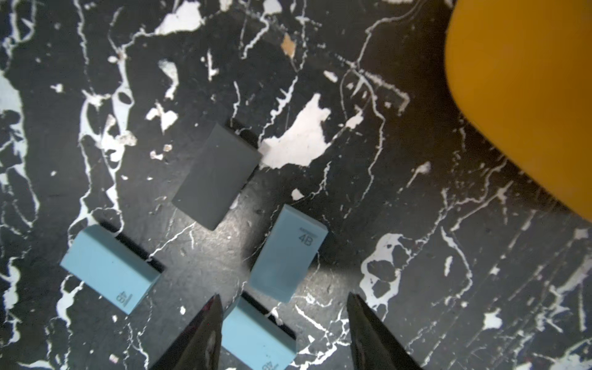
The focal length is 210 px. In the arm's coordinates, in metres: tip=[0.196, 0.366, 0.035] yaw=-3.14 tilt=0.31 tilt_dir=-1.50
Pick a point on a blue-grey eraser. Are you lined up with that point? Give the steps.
Blue-grey eraser: pixel (253, 338)
Going straight down, the gripper lands at: (289, 286)
Error right in the picture ~ -0.019 m
Error up in the picture ~ -0.030 m
Picture right, in the arm's axes = (cos(yaw), sin(yaw)) = (cos(-3.14), sin(-3.14)) = (-1.000, -0.002)
Picture up, in the arm's axes = (-sin(yaw), cos(yaw)) = (0.002, -1.000)
Move = error right * picture right + error up * picture up = -0.019 * (-1.000, -0.002) + (-0.030) * (0.002, -1.000) = (0.019, 0.030) m
New position = tip + move = (0.196, 0.366) + (0.019, 0.030) = (0.215, 0.396) m
Distance to move = sqrt(0.019**2 + 0.030**2) = 0.036 m
Lined up (within 0.02 m)? 0.036 >= 0.02, so no
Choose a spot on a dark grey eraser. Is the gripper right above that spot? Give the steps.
Dark grey eraser: pixel (227, 161)
Going straight down, the gripper lands at: (289, 286)
Error right in the picture ~ -0.030 m
Error up in the picture ~ 0.061 m
Picture right, in the arm's axes = (cos(yaw), sin(yaw)) = (cos(-3.14), sin(-3.14)) = (-1.000, -0.002)
Picture up, in the arm's axes = (-sin(yaw), cos(yaw)) = (0.002, -1.000)
Move = error right * picture right + error up * picture up = -0.030 * (-1.000, -0.002) + 0.061 * (0.002, -1.000) = (0.030, -0.061) m
New position = tip + move = (0.196, 0.366) + (0.030, -0.061) = (0.226, 0.305) m
Distance to move = sqrt(0.030**2 + (-0.061)**2) = 0.068 m
Lined up (within 0.02 m)? 0.068 >= 0.02, so no
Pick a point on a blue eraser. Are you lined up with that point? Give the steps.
Blue eraser: pixel (99, 260)
Going straight down, the gripper lands at: (289, 286)
Error right in the picture ~ -0.099 m
Error up in the picture ~ 0.012 m
Picture right, in the arm's axes = (cos(yaw), sin(yaw)) = (cos(-3.14), sin(-3.14)) = (-1.000, -0.002)
Picture up, in the arm's axes = (-sin(yaw), cos(yaw)) = (0.002, -1.000)
Move = error right * picture right + error up * picture up = -0.099 * (-1.000, -0.002) + 0.012 * (0.002, -1.000) = (0.099, -0.012) m
New position = tip + move = (0.196, 0.366) + (0.099, -0.012) = (0.295, 0.354) m
Distance to move = sqrt(0.099**2 + (-0.012)**2) = 0.100 m
Lined up (within 0.02 m)? 0.100 >= 0.02, so no
